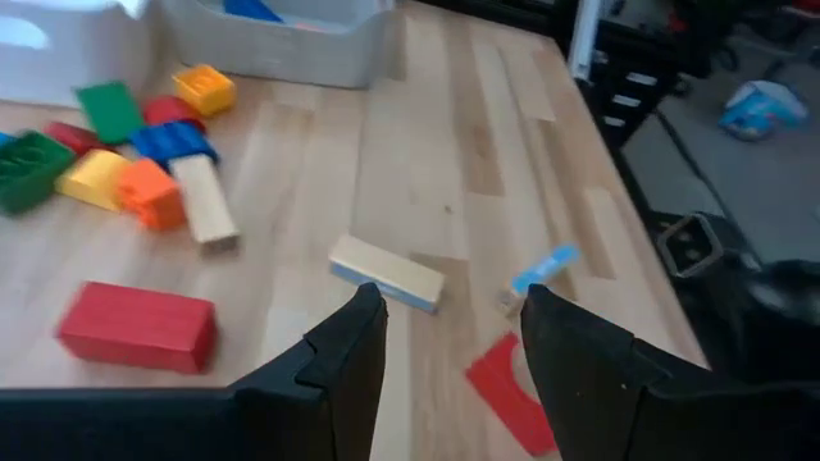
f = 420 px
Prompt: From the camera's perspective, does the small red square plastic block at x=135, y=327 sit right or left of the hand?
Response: left

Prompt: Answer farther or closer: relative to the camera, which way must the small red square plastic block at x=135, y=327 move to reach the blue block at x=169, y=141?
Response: farther

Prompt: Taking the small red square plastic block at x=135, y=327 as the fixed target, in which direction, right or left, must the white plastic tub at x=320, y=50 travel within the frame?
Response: left

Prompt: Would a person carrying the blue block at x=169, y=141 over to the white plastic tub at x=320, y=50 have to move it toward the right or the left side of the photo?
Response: right

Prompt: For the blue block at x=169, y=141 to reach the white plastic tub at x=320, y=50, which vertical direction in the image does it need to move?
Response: up

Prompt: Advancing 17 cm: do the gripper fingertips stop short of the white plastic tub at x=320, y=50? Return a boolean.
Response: true

